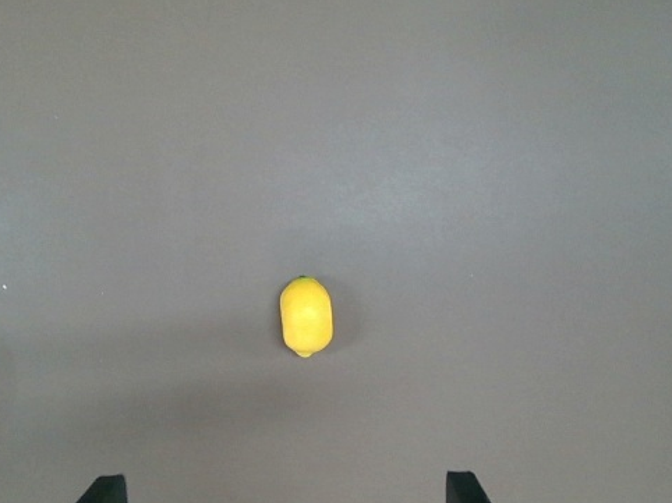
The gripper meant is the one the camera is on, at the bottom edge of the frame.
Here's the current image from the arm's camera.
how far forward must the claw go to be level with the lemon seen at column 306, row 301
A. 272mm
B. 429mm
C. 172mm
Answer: B. 429mm
